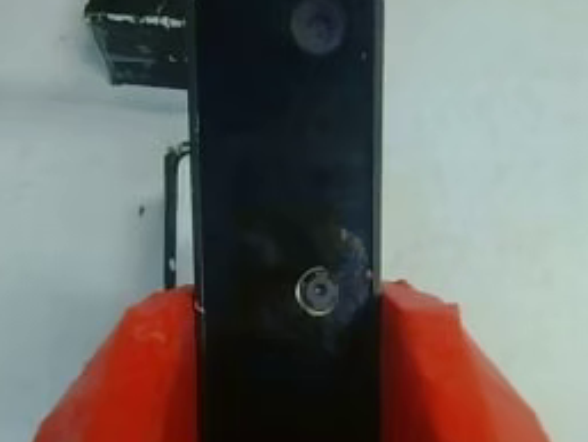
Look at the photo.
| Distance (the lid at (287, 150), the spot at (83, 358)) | 9 cm |
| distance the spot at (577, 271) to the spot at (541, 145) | 4 cm |
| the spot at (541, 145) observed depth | 19 cm |
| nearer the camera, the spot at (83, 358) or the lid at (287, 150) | the lid at (287, 150) |
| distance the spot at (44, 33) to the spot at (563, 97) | 15 cm |
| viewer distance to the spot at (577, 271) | 18 cm |
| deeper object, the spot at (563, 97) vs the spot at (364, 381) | the spot at (563, 97) |
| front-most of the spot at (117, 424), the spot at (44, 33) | the spot at (117, 424) |
